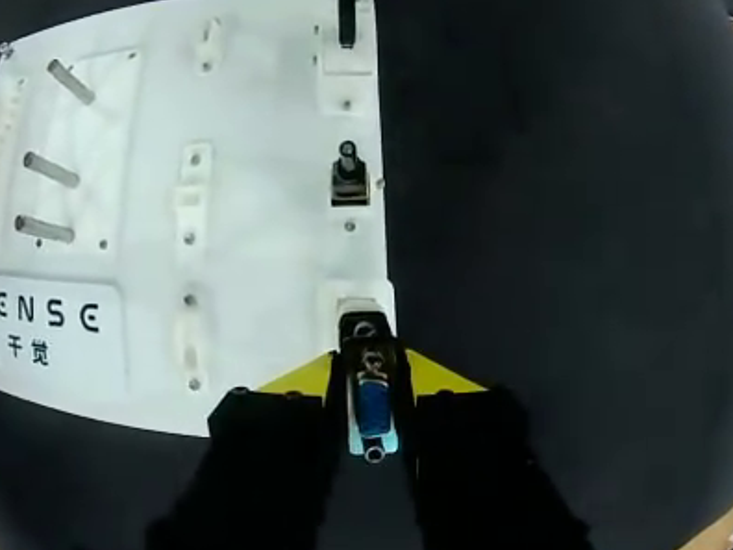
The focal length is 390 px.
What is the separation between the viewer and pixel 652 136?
0.204m

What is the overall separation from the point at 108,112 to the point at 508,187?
22.7cm

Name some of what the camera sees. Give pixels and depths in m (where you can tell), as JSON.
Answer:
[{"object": "small USB connector", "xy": [369, 406], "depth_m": 0.099}, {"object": "white socket block", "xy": [356, 291]}]

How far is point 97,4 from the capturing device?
182 mm

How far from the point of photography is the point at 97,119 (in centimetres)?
17.0

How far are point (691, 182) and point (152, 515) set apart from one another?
414 mm

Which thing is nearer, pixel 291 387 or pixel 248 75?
pixel 291 387

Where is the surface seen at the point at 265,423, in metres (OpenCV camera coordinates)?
(-0.021, 0.032, 0.077)

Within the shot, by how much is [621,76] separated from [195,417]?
0.335m

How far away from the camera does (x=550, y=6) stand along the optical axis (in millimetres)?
203

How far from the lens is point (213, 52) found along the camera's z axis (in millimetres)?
176

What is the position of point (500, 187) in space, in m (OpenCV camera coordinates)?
(0.071, -0.045, 0.194)

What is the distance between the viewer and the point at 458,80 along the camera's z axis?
195mm

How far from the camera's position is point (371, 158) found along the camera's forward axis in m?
0.182

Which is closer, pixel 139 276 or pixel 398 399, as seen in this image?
pixel 398 399

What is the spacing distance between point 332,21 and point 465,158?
3.94 inches

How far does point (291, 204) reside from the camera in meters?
0.179
